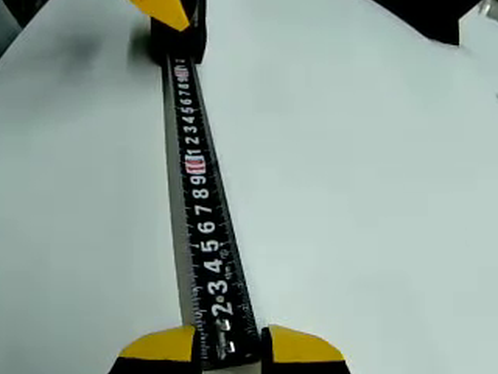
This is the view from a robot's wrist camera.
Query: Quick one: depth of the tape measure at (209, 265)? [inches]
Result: In this image, the depth of the tape measure at (209, 265) is roughly 5.3 in.
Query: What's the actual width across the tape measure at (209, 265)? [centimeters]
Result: The true width of the tape measure at (209, 265) is 2.7 cm.
